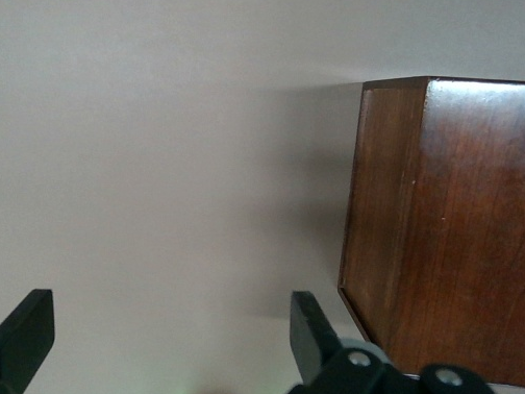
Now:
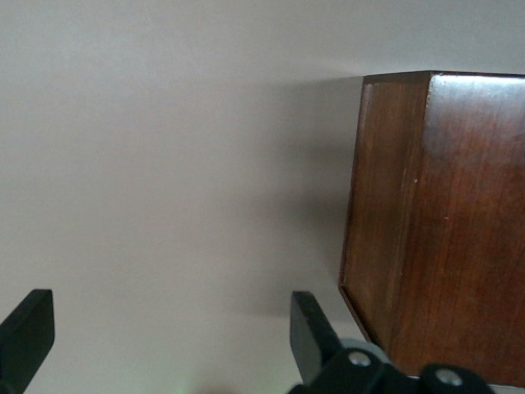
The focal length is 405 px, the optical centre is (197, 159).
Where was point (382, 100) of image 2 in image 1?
[381, 105]
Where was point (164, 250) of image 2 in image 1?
[166, 251]
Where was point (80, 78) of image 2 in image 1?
[86, 81]
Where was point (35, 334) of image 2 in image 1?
on the gripper
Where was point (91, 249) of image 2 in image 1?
[94, 249]
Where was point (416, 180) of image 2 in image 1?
[413, 182]
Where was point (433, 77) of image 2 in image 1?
[430, 83]
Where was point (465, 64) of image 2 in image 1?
[461, 71]
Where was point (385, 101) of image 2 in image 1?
[384, 106]
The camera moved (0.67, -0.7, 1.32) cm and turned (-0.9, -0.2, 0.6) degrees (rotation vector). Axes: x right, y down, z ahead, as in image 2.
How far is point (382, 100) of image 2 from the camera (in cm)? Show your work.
Match in image 1: (381, 105)
Lens distortion: small
Without the rotation = (381, 105) rotated by (0.9, 0.2, -0.6) degrees = (383, 96)
Shift in y = 96 - 100 = -4 px, too small to triangulate
Estimated depth ≈ 52.6 cm
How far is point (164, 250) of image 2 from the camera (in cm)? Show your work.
Match in image 1: (166, 251)
Lens distortion: small
Without the rotation = (166, 251) rotated by (0.9, 0.2, -0.6) degrees = (168, 245)
Shift in y = 245 - 250 = -5 px, too small to triangulate
Estimated depth ≈ 68.6 cm
